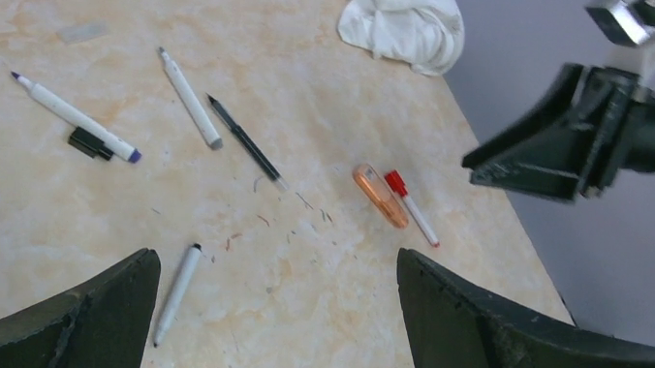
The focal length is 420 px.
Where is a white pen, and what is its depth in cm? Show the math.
Location: (40, 94)
Endpoints: (12, 75), (138, 160)
Size in pixels = √((138 - 12)² + (160 - 75)²) = 152 px
Real size ≈ 11.2 cm
Depth = focal length · real size / size in pixels = 420 · 11.2 / 152 = 30.9 cm
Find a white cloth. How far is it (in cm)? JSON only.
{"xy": [399, 21], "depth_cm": 58.5}
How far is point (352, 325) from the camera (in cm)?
40.0
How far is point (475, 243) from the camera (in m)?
0.551
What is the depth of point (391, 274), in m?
0.453
